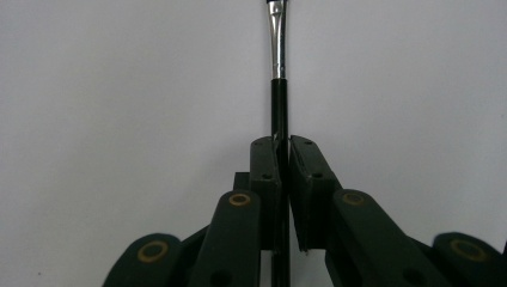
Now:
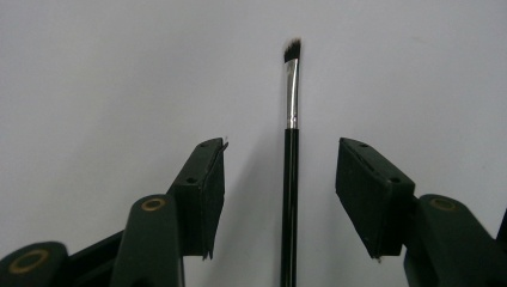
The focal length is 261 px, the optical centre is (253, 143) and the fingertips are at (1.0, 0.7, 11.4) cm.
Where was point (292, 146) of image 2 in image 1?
[280, 99]
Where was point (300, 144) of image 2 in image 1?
[289, 98]
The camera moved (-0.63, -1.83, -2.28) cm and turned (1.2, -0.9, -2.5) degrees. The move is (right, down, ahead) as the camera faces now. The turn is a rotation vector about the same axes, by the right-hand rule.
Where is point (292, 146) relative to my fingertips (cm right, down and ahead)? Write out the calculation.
Match in image 1: (280, 99)
Lens distortion: small
With the camera's turn undone = (280, 99) rotated by (-1.2, 0.9, 2.5) degrees = (286, 106)
Disparity in y = 106 - 146 = -40 px
Pixels from centre = 106 - 143 = -37 px
Depth = (focal length * move down - pixels from centre * move ahead) / disparity = (261 * (-1.83) - (-37) * (-2.28)) / (-40) = (-477.63 - 84.36) / (-40) = -561.99 / (-40) = 14.0 cm
Right of the camera = (x - centre x) * depth / focal length = (292 - 253) * 14.0 / 261 = 2.1 cm
Down from the camera = (y - centre y) * depth / focal length = (146 - 143) * 14.0 / 261 = 0.2 cm
Offset = (right, down, depth) - fingertips = (2.1, 0.2, 14.0) - (1.0, 0.7, 11.4) = (1.1, -0.5, 2.6) cm
Between the fingers? no
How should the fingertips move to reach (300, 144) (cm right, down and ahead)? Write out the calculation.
Match in image 1: (289, 98)
Lens distortion: small
With the camera's turn undone = (289, 98) rotated by (-1.2, 0.9, 2.5) degrees = (295, 105)
Disparity in y = 105 - 144 = -39 px
Pixels from centre = 105 - 143 = -38 px
Depth = (focal length * move down - pixels from centre * move ahead) / disparity = (261 * (-1.83) - (-38) * (-2.28)) / (-39) = (-477.63 - 86.64) / (-39) = -564.27 / (-39) = 14.5 cm
Right of the camera = (x - centre x) * depth / focal length = (300 - 253) * 14.5 / 261 = 2.6 cm
Down from the camera = (y - centre y) * depth / focal length = (144 - 143) * 14.5 / 261 = 0.1 cm
Offset = (right, down, depth) - fingertips = (2.6, 0.1, 14.5) - (1.0, 0.7, 11.4) = (1.6, -0.6, 3.1) cm
Between the fingers? no
